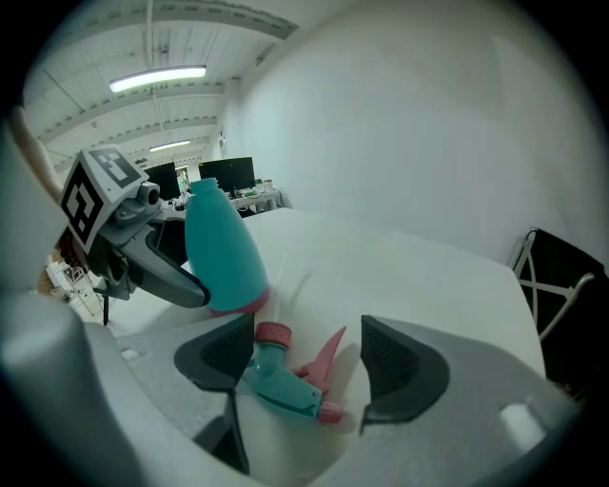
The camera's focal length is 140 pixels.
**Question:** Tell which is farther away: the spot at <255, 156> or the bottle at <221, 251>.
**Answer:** spot at <255, 156>

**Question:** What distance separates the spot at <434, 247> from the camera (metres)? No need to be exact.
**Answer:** 0.23

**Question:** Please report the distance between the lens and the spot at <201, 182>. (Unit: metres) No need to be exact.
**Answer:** 0.11

